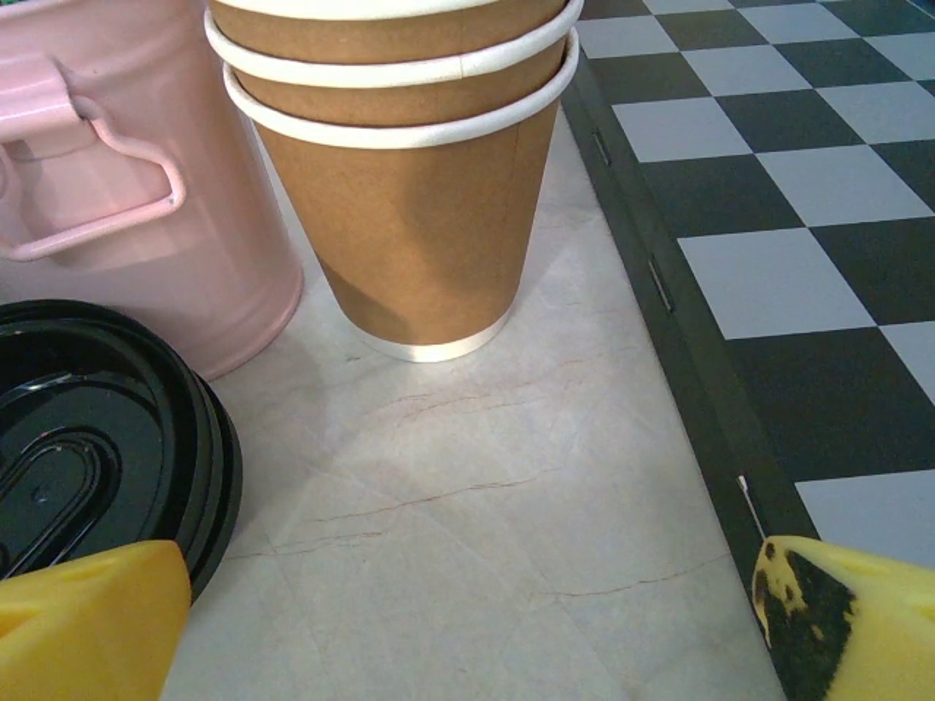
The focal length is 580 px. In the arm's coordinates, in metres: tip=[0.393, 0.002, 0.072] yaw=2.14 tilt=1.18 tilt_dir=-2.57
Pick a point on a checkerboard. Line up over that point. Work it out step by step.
Checkerboard: at (791, 219)
Where the gripper would land: (476, 661)
Offset right in the image ≈ 0.099 m
Offset up in the image ≈ 0.111 m
Image right, in the arm's axes = (cos(yaw), sin(yaw)) = (cos(2.14), sin(2.14)) = (-0.539, 0.842)
Image up, in the arm's axes = (-sin(yaw), cos(yaw)) = (-0.842, -0.539)
Move = offset right · image right + offset up · image up = 0.099 · (-0.539, 0.842) + 0.111 · (-0.842, -0.539) = (-0.147, 0.024) m
Goal = tip + move = (0.393, 0.002) + (-0.147, 0.024) = (0.246, 0.026) m
Length of the move = √((-0.147)² + 0.024²) = 0.149 m
Lined up before moving (within 0.02 m)? 0.149 ≥ 0.02, so no
